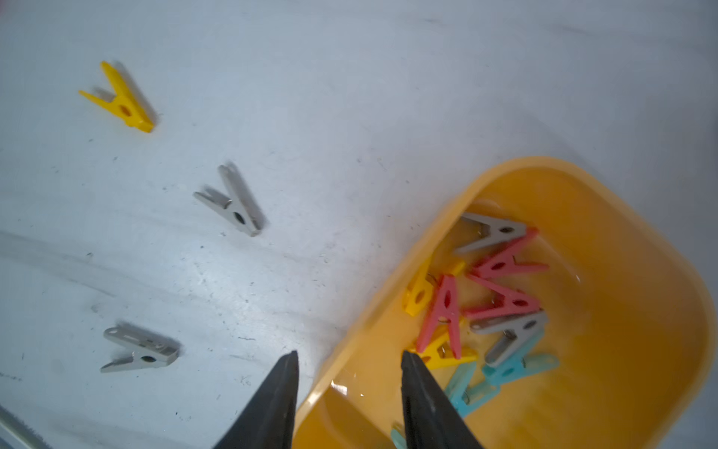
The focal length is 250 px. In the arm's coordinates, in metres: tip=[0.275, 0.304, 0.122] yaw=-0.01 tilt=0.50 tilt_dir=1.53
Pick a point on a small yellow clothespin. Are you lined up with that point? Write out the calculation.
Small yellow clothespin: pixel (123, 106)
Spot straight below the gripper: (349, 297)
Gap right in the image ~ -0.175 m
Gap up in the image ~ 0.137 m
Image right, in the arm's axes = (cos(yaw), sin(yaw)) = (cos(-0.01), sin(-0.01)) = (1.000, -0.010)
Image up, in the arm's axes = (-sin(yaw), cos(yaw)) = (0.010, 1.000)
Move = gap right * image right + gap up * image up = -0.175 * (1.000, -0.010) + 0.137 * (0.010, 1.000) = (-0.174, 0.139) m
Goal = tip + move = (0.275, 0.304) + (-0.174, 0.139) = (0.101, 0.443) m
Length of the move = sqrt((-0.174)**2 + 0.139**2) = 0.223 m
Lined up (within 0.02 m)? 0.223 >= 0.02, so no
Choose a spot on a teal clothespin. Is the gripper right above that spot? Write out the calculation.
Teal clothespin: pixel (467, 398)
Spot straight below the gripper: (349, 297)
Gap right in the image ~ 0.094 m
Gap up in the image ~ -0.072 m
Image right, in the arm's axes = (cos(yaw), sin(yaw)) = (cos(-0.01), sin(-0.01)) = (1.000, -0.010)
Image up, in the arm's axes = (-sin(yaw), cos(yaw)) = (0.010, 1.000)
Move = gap right * image right + gap up * image up = 0.094 * (1.000, -0.010) + (-0.072) * (0.010, 1.000) = (0.093, -0.073) m
Goal = tip + move = (0.275, 0.304) + (0.093, -0.073) = (0.368, 0.231) m
Length of the move = sqrt(0.093**2 + (-0.073)**2) = 0.118 m
Lined up (within 0.02 m)? 0.118 >= 0.02, so no
